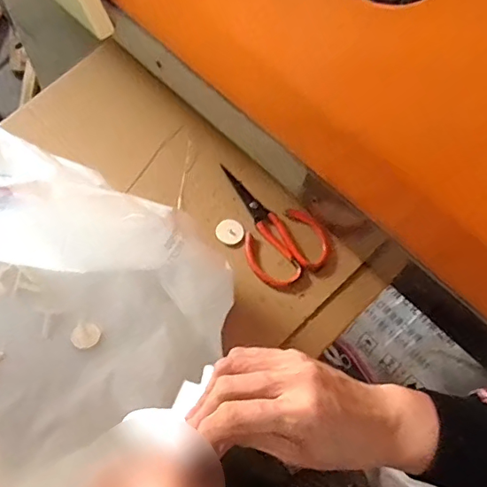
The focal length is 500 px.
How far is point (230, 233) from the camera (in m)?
0.676
